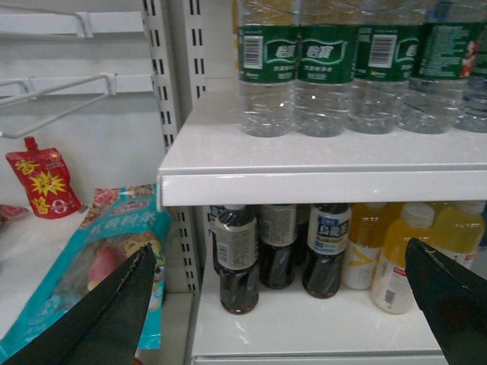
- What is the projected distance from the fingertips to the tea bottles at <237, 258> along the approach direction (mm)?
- 250 mm or so.
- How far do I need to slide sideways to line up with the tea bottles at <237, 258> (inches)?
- Roughly 1.0 in left.
